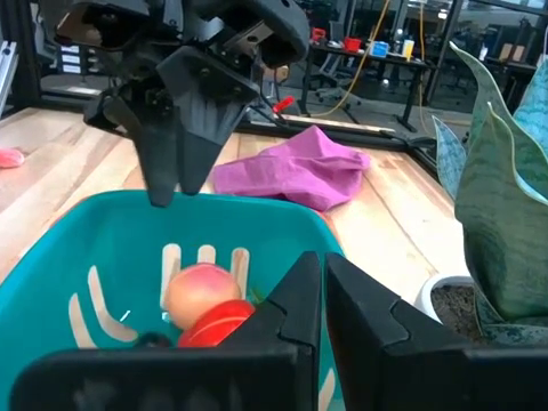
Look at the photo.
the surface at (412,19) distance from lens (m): 3.759
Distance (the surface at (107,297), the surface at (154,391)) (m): 0.263
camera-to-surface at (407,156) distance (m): 0.734
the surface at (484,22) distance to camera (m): 3.732
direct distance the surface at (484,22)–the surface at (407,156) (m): 4.004
